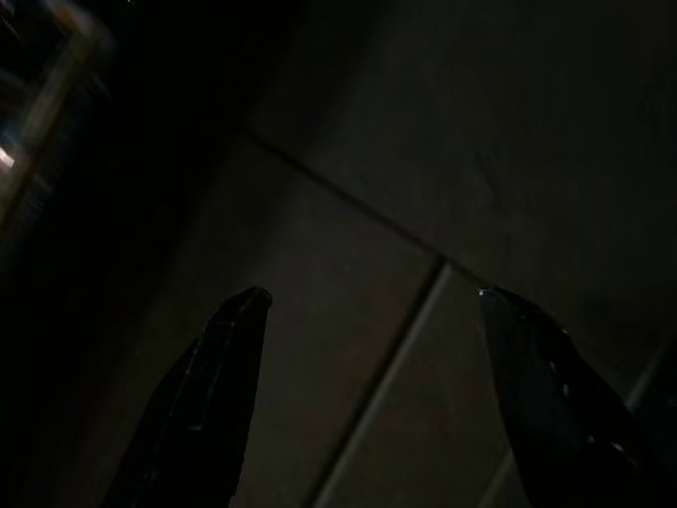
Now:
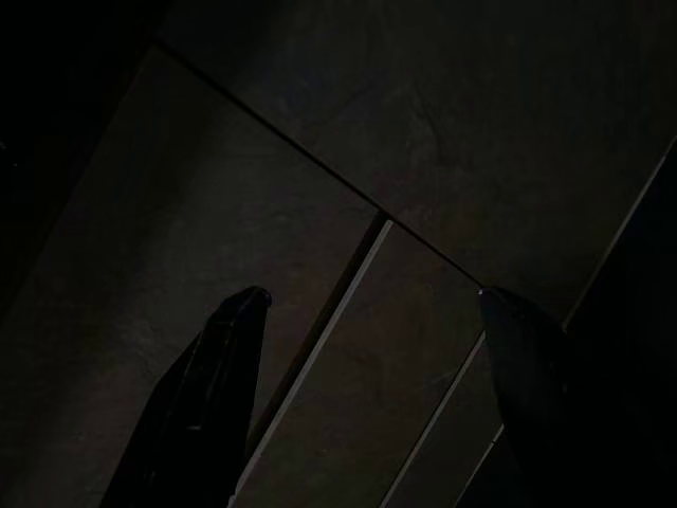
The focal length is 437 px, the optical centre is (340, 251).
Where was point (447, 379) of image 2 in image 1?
hidden
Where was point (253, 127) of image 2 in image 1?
[319, 190]
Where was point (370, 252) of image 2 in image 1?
[431, 296]
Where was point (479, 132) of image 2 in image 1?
[533, 177]
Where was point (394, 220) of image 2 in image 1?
[452, 263]
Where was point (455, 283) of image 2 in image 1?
hidden
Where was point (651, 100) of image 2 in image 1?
out of view
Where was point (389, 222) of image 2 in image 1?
[448, 266]
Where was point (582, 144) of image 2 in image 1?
[647, 178]
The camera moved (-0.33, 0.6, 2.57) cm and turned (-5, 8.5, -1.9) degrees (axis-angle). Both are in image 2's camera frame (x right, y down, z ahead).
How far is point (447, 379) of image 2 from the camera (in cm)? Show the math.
In image 1: hidden, so can't triangulate
Estimated depth ~ 48.3 cm
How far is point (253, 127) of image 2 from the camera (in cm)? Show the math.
In image 1: (319, 190)
Lens distortion: small
With the camera's turn undone = (319, 190) rotated by (5, -8.5, 1.9) degrees = (255, 147)
Shift in y = 147 - 127 = 20 px
Pixels from centre = 147 - 251 = -104 px
Depth = (focal length * move down - pixels from centre * move ahead) / shift = (437 * 0.6 - (-104) * 2.57) / 20 = (262.2 - (-267.28)) / 20 = 529.48 / 20 = 26.5 cm
